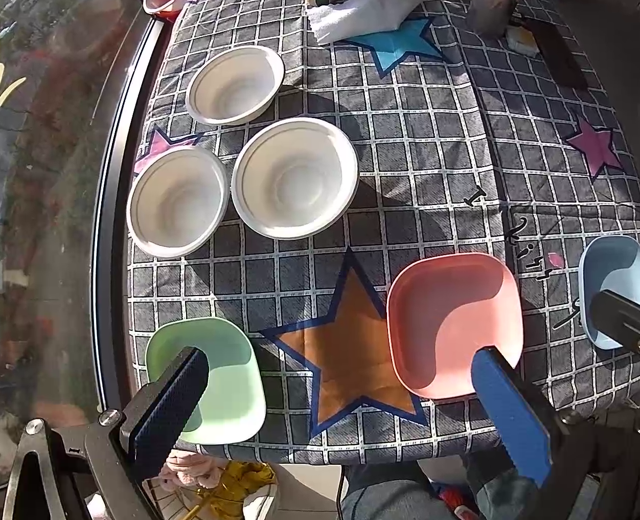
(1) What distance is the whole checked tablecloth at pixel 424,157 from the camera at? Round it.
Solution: 36 cm
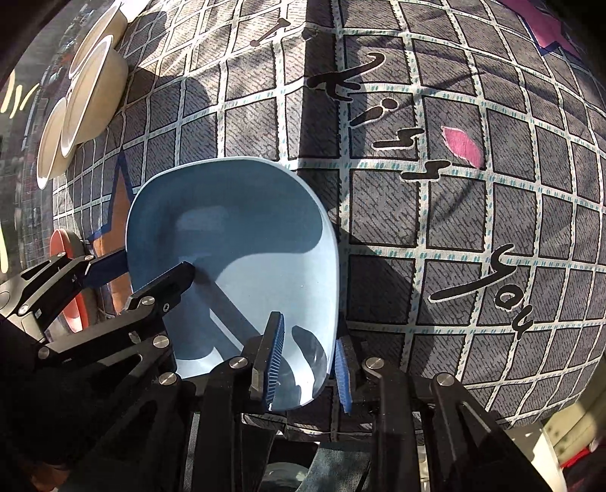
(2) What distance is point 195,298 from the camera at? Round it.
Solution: 15 cm
